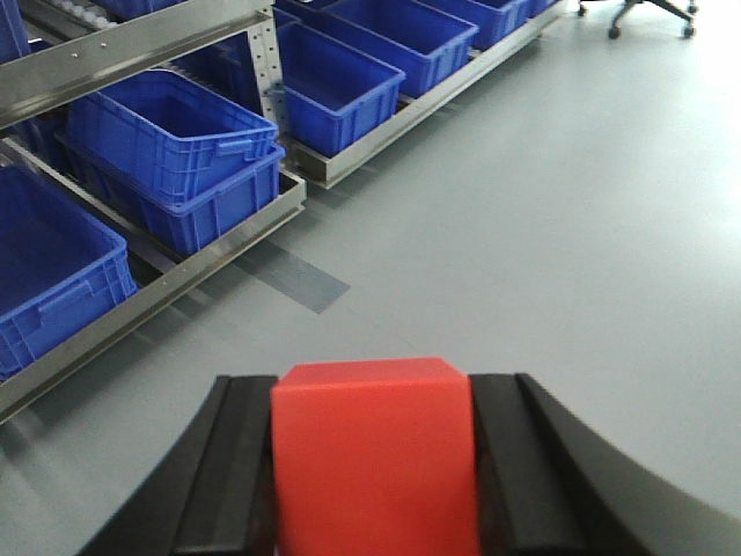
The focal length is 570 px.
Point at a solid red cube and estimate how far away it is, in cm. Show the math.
Position in the image: (374, 434)
Edge pixels: (275, 465), (474, 455)
Size in pixels = √((474 − 275)² + (465 − 455)²) = 199 px
True size ≈ 3.4 cm
Depth = focal length × true size / size in pixels = 570 × 3.4 / 199 = 9.7 cm
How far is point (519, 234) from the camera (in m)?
1.705
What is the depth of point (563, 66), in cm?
263.0
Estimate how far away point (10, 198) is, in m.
1.357
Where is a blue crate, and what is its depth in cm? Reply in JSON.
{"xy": [42, 301], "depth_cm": 106.5}
